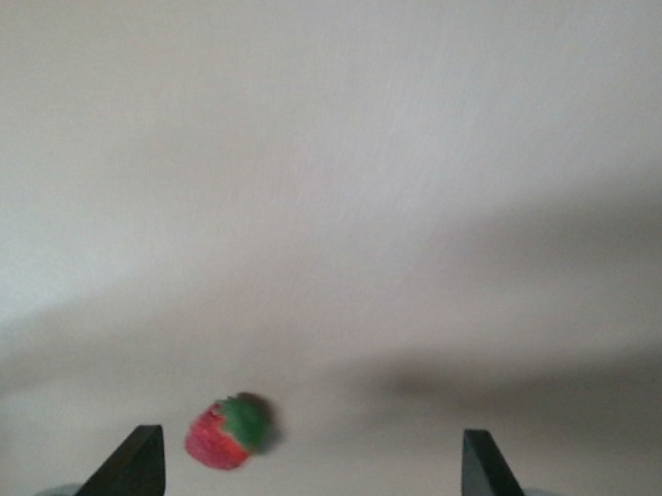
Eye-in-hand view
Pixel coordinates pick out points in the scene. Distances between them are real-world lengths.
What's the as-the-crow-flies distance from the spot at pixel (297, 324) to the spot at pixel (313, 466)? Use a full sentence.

A straight line from the spot at pixel (297, 324) to the spot at pixel (313, 466) would be 7.3 centimeters long.

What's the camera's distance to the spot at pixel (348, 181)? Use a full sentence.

The spot at pixel (348, 181) lies at roughly 22.1 centimeters from the camera.

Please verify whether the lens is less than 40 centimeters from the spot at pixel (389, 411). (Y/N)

Y

